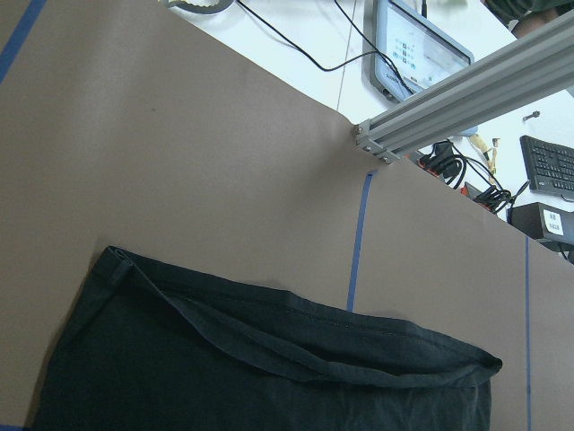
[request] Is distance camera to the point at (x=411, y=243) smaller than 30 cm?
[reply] nope
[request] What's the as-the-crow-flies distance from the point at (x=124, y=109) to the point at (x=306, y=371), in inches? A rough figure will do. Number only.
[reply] 12
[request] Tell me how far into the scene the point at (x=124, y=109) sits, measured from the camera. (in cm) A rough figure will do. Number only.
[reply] 38
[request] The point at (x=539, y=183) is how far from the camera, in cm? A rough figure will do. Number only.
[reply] 103
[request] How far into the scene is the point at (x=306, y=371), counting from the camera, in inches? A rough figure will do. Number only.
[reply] 17
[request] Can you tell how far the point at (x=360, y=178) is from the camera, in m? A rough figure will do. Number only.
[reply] 0.54
